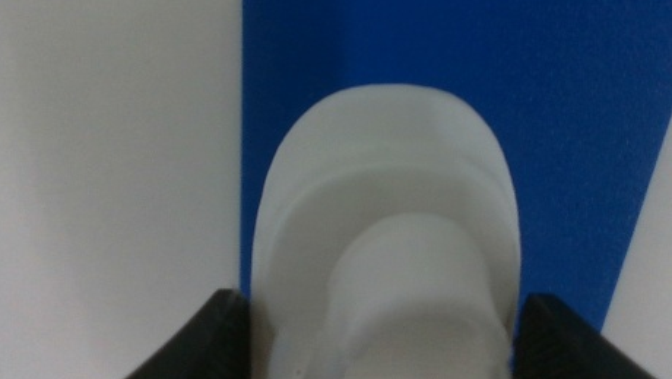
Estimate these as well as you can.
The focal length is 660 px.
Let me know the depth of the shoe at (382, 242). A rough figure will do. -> 11 cm
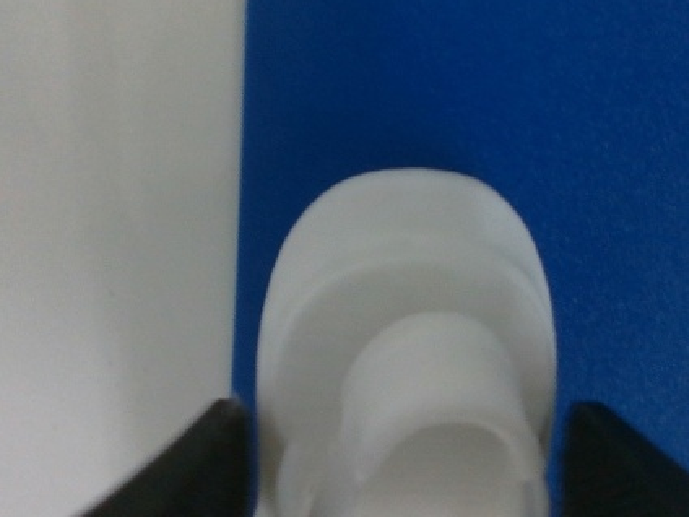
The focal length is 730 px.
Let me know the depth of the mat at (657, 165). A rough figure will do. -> 12 cm
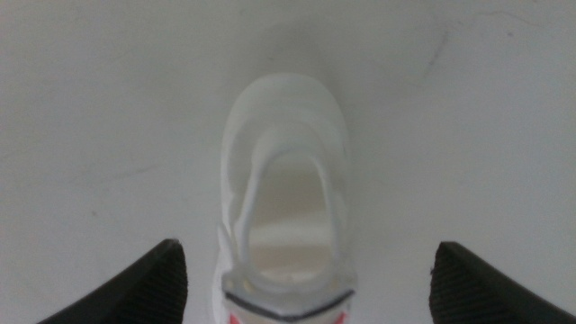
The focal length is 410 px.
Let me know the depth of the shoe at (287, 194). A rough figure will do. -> 16 cm
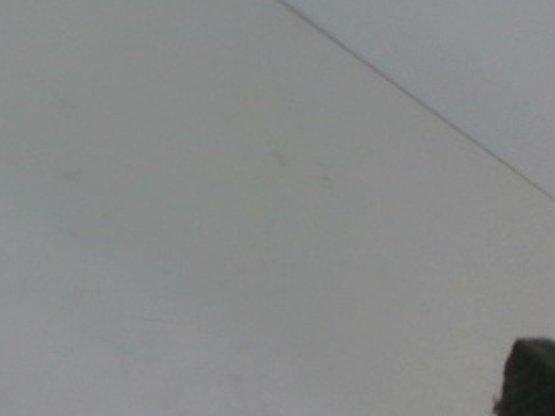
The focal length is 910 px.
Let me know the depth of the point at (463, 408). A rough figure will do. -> 56 cm
